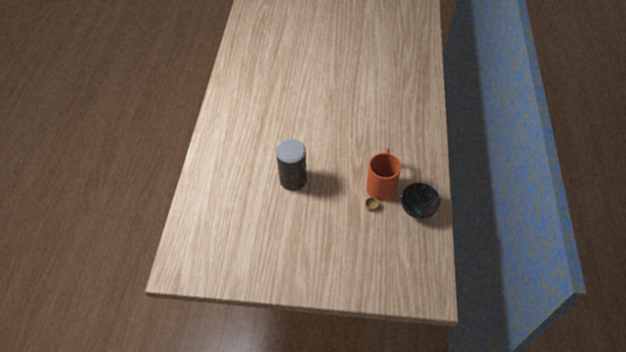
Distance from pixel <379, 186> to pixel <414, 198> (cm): 9.9
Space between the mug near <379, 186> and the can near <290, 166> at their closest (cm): 14.1
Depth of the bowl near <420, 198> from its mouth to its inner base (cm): 3.4
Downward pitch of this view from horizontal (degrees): 55
